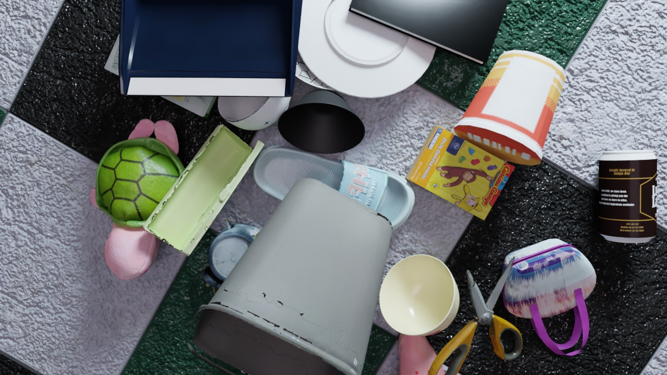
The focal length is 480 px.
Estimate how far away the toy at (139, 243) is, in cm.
70.7
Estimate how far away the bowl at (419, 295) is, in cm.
70.6
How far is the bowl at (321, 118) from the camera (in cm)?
69.1
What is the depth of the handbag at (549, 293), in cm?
71.6
